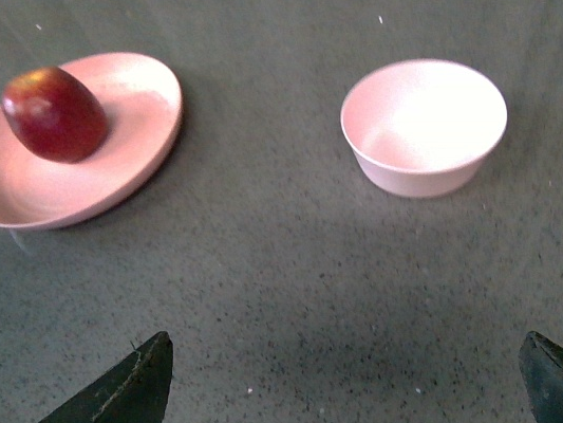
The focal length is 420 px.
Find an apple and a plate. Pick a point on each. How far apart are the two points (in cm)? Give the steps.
Apple: at (56, 117), depth ≈ 36.6 cm
Plate: at (23, 191), depth ≈ 38.9 cm
Offset across the image ≈ 7.6 cm
Depth offset = 38.9 − 36.6 = 2.3 cm
Distance = √(offset across the image² + depth offset²) = √(7.6² + 2.3²) = 7.9 cm
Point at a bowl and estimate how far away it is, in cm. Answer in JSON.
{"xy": [423, 122], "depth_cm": 36.7}
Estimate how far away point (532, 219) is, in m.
0.300
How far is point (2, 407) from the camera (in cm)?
28.3
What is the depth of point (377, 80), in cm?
34.9
